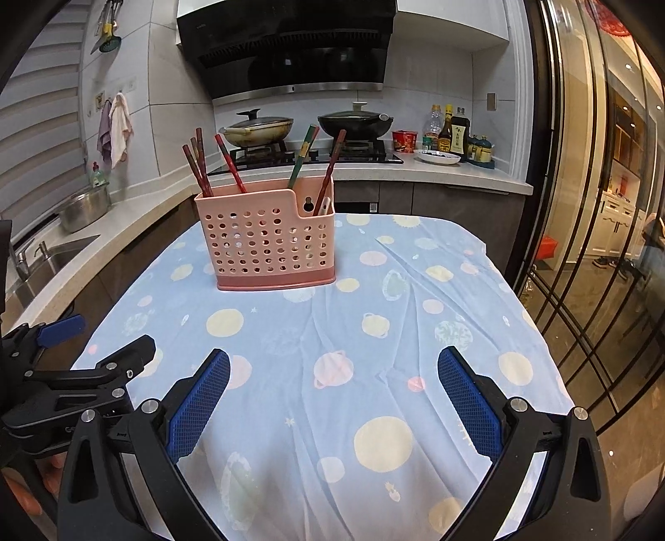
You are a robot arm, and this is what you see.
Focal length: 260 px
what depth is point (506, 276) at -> About 102.5cm.
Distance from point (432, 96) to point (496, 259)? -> About 91.6cm.
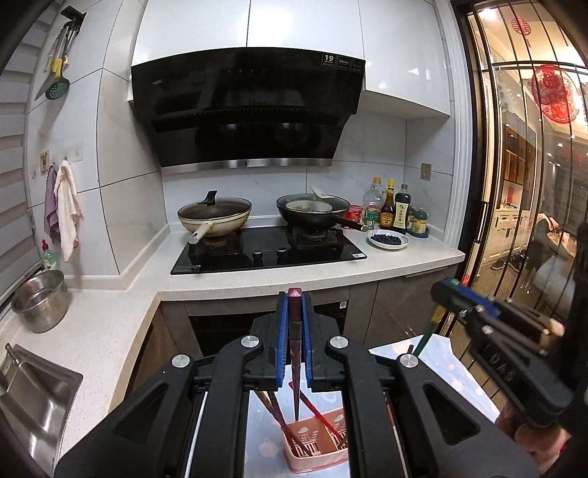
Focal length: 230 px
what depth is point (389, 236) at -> About 100.7cm.
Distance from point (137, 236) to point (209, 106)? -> About 57.6cm.
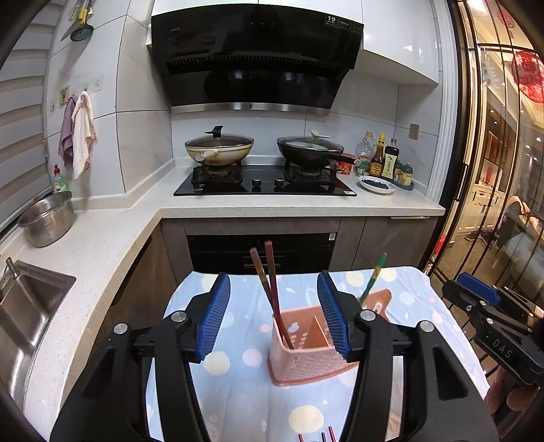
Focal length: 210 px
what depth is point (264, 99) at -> About 97.3cm.
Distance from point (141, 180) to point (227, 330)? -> About 72.0cm.
